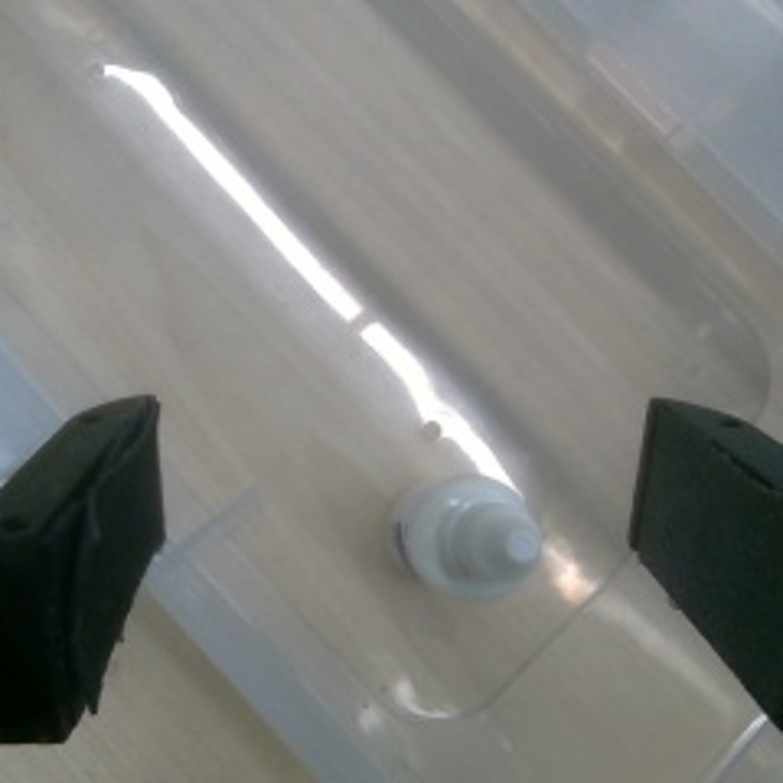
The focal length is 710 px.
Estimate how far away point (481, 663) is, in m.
0.22
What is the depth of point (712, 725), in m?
0.22
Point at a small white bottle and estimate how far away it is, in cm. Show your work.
Position in the image: (464, 539)
Opposite edges: (449, 477), (487, 598)
Span in pixels = √((487 − 449)² + (598 − 477)²) = 127 px
Actual span ≈ 3.0 cm
Depth = focal length × actual span ÷ span in pixels = 710 × 3.0 ÷ 127 = 16.8 cm
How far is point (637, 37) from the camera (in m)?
0.25
